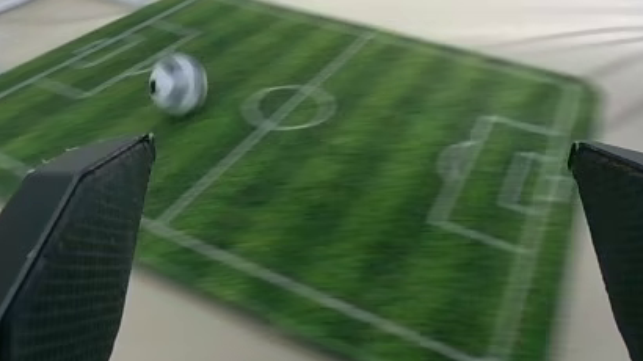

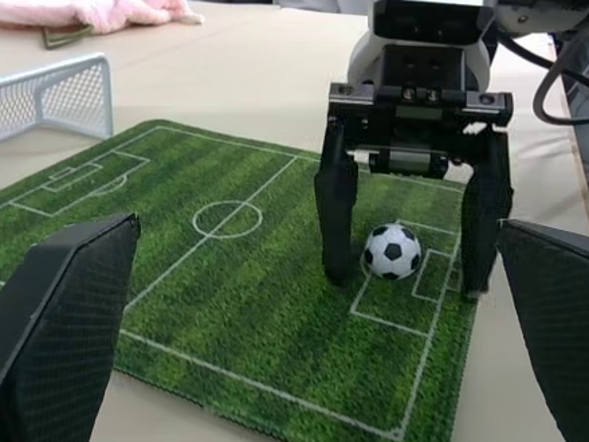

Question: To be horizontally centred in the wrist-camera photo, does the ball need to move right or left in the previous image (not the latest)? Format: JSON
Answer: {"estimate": "right"}

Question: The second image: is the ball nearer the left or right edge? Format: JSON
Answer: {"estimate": "right"}

